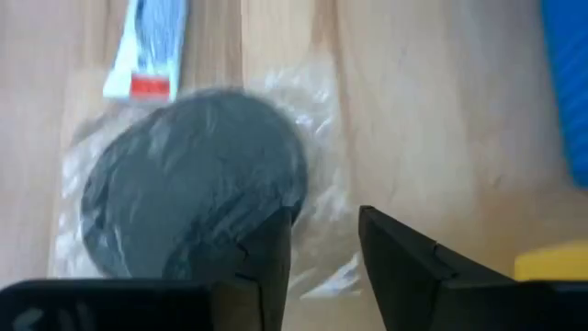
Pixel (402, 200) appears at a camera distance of 118 millimetres.
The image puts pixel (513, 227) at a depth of 111 millimetres.
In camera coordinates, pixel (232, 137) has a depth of 120 millimetres.
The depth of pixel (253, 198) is 115 millimetres.
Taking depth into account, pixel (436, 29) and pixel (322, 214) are 95 millimetres apart.
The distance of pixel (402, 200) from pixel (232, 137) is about 73 millimetres.
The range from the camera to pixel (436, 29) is 130 millimetres.
